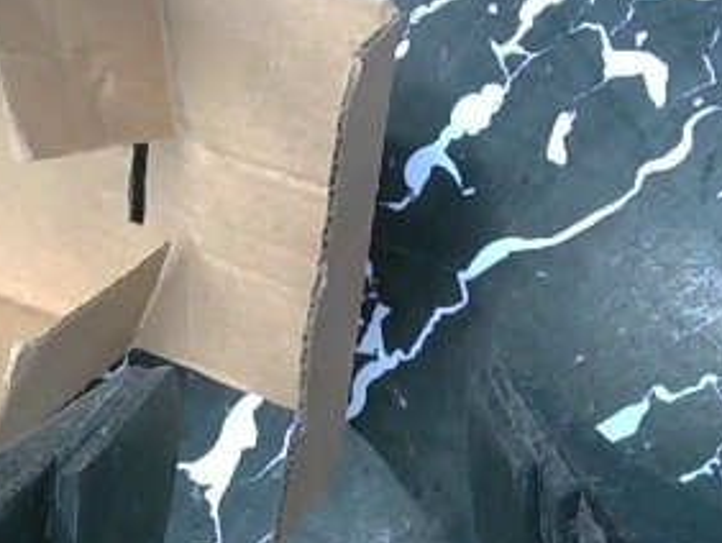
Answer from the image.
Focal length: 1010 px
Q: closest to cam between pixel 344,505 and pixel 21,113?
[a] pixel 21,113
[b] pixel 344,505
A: a
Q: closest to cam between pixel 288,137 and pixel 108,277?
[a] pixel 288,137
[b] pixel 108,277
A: a
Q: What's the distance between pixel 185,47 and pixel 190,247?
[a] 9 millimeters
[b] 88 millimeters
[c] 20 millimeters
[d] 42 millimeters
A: d
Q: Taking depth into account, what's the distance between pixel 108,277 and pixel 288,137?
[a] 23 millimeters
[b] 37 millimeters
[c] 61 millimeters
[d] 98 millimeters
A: c
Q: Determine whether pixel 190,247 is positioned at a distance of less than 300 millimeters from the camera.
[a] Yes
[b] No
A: a
